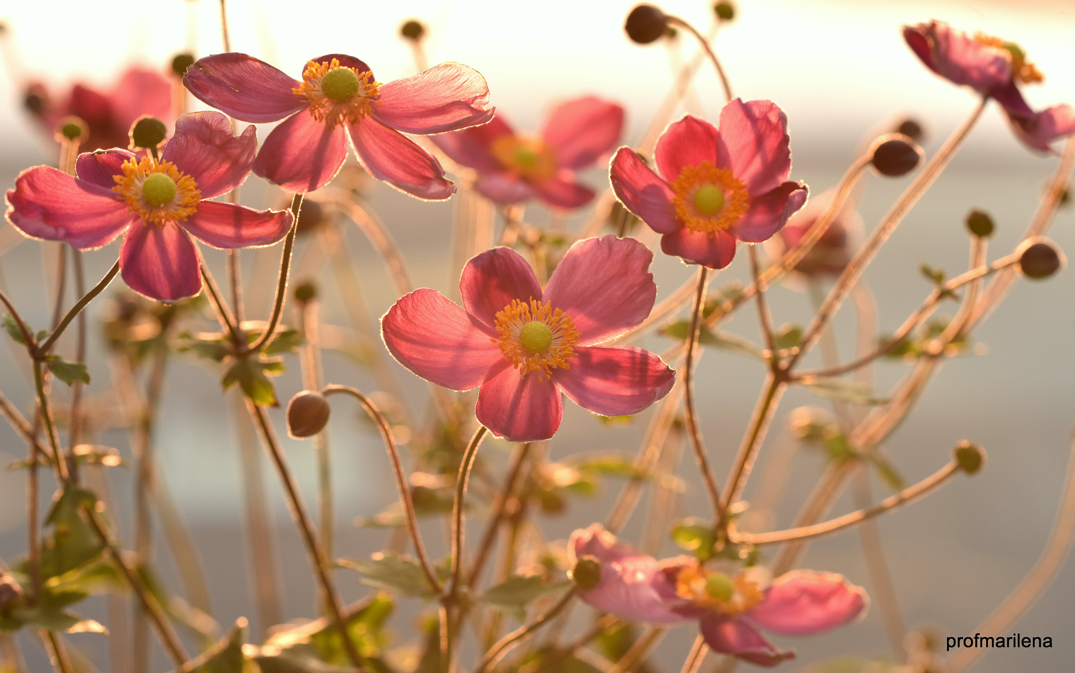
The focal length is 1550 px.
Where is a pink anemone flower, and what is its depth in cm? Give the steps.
Position in the image: (344, 117)
Opposite edges: (187, 87), (488, 120)
Size in pixels = sqrt((488 - 187)^2 + (120 - 87)^2) = 303 px
True size ≈ 6.1 cm
Distance from the camera = focal length * true size / size in pixels = 1550 * 6.1 / 303 = 31.2 cm
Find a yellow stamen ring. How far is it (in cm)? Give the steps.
Position in the image: (535, 337)
Opposite edges: (497, 314), (571, 358)
Size in pixels = sqrt((571 - 497)^2 + (358 - 314)^2) = 86 px
True size ≈ 1.7 cm
Distance from the camera = focal length * true size / size in pixels = 1550 * 1.7 / 86 = 30.6 cm
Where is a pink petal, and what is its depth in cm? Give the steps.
Position in the image: (65, 209)
Opposite edges: (8, 194), (129, 224)
Size in pixels = sqrt((129 - 8)^2 + (224 - 194)^2) = 125 px
True size ≈ 2.4 cm
Distance from the camera = focal length * true size / size in pixels = 1550 * 2.4 / 125 = 29.8 cm
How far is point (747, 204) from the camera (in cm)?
32.3
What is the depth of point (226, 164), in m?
0.302
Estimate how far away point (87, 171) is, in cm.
30.2
